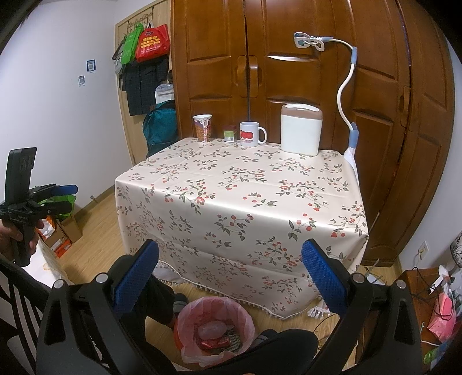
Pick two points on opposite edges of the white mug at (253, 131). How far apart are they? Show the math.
Actual span ~ 10.1 cm
Endpoints: (253, 121), (253, 146)
Apparent span = 146 - 121 = 25 px
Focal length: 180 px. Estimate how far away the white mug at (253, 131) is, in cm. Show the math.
Distance from the camera = focal length * actual span / apparent span = 180 * 10.1 / 25 = 72.7 cm
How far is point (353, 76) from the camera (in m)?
0.476
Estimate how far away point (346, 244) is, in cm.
31.5
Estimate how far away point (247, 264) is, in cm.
47.8
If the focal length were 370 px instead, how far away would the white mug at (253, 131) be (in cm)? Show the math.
Distance from the camera = focal length * actual span / apparent span = 370 * 10.1 / 25 = 149.5 cm
